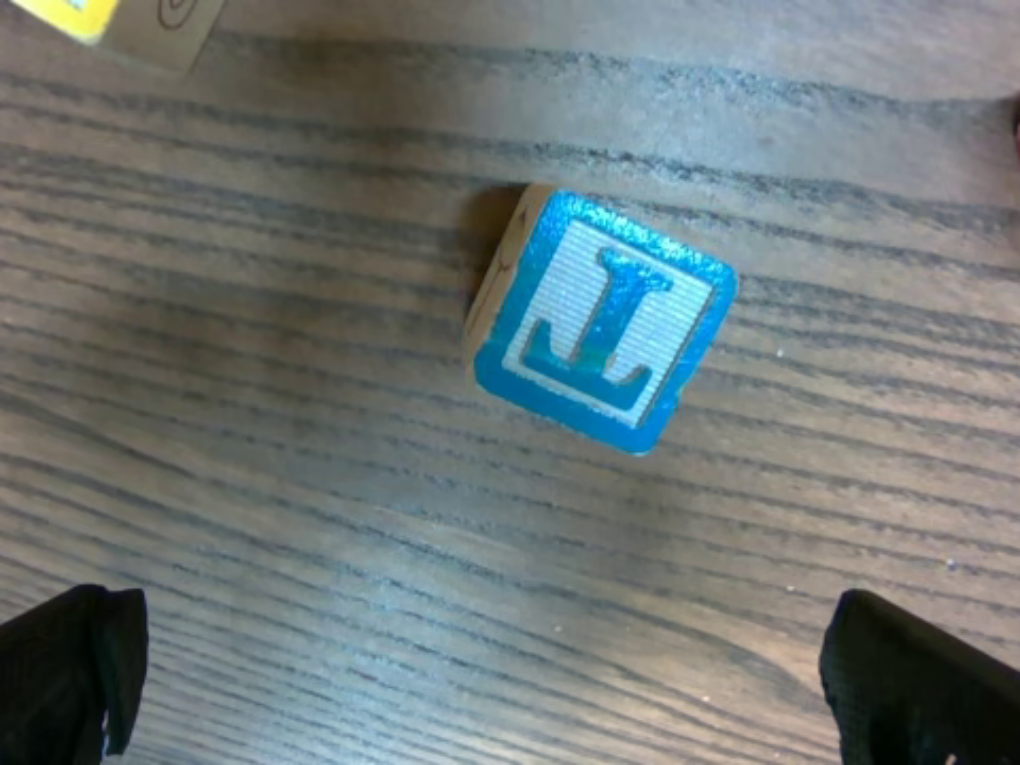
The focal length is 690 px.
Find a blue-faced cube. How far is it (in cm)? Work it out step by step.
Location: (600, 307)
Edges: (548, 417), (639, 223)
Size in the image = sqrt((639 - 548)^2 + (417 - 223)^2) = 214 px
Actual size ≈ 2.9 cm
Distance = focal length * actual size / size in the image = 690 * 2.9 / 214 = 9.4 cm
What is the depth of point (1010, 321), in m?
0.126
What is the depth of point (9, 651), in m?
0.072
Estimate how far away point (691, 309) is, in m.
0.095
